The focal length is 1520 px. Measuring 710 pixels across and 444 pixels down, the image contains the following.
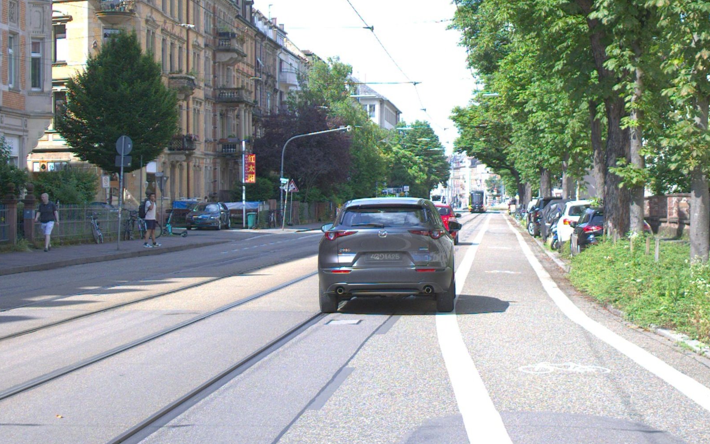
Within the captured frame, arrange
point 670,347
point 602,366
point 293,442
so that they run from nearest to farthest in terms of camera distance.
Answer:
1. point 293,442
2. point 602,366
3. point 670,347

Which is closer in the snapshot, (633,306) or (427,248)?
(427,248)

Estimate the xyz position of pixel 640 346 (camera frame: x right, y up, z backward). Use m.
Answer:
(2.96, -1.28, -15.88)

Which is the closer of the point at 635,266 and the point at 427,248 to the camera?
the point at 427,248

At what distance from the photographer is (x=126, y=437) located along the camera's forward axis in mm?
9763

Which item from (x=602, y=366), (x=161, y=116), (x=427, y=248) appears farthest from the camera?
(x=161, y=116)

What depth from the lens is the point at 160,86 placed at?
67145 mm

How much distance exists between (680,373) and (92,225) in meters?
37.5

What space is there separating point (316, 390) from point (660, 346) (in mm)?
5188

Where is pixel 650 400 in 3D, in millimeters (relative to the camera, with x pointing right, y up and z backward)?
(2269, -1361, -11720)

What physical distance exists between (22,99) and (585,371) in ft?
162

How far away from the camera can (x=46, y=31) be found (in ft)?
207

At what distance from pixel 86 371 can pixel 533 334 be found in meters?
5.71

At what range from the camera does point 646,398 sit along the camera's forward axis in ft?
38.4

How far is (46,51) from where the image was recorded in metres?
63.2

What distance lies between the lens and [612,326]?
60.7ft

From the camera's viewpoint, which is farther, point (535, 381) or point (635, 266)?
point (635, 266)

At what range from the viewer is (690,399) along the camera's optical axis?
38.3ft

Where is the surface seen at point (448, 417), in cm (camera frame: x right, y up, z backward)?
(65, -135, -1060)

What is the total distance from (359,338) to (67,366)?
150 inches

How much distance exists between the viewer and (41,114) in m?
62.6

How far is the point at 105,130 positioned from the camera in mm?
66465

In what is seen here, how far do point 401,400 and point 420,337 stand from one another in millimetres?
5354
